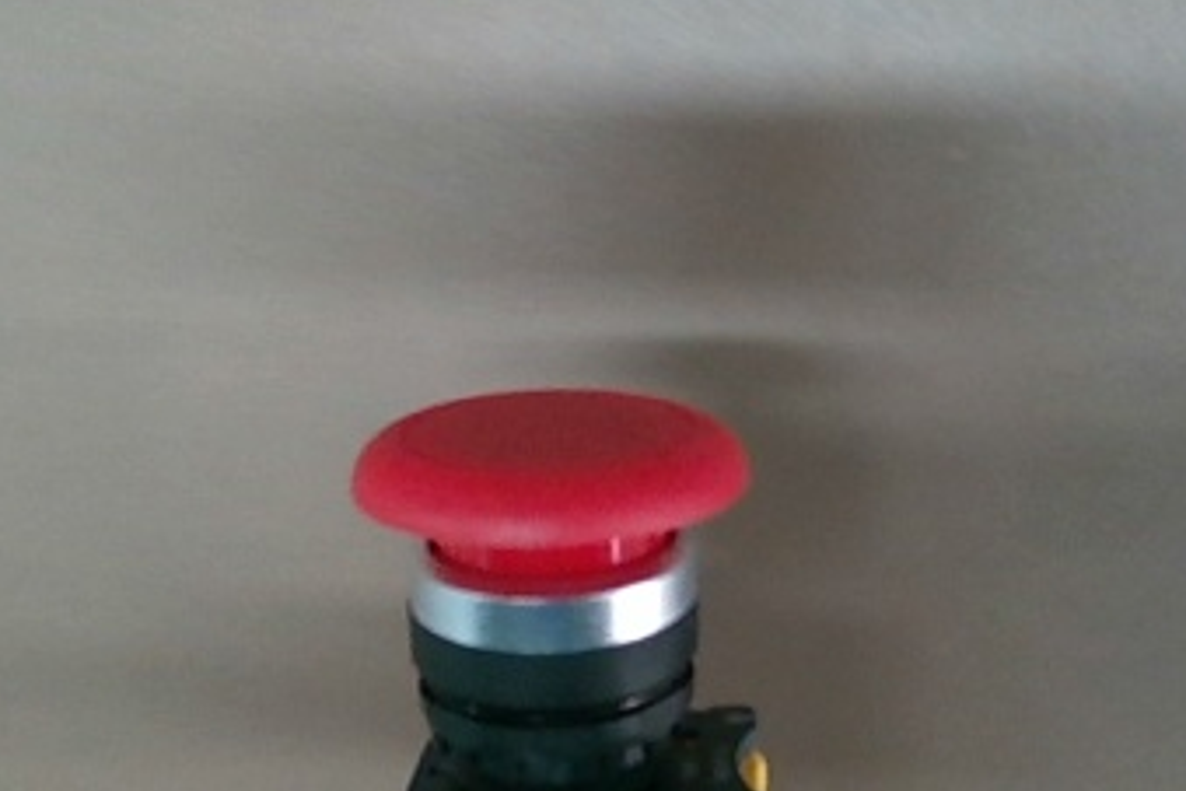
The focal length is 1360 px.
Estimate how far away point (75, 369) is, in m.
0.233
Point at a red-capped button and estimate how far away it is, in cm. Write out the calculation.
Position in the image: (561, 488)
Edges: (355, 490), (739, 490)
Apparent size = 739 − 355 = 384 px
Actual size ≈ 3.8 cm
Distance = focal length × actual size / apparent size = 1360 × 3.8 / 384 = 13.5 cm
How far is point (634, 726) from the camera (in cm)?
13.3
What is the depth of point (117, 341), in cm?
23.1
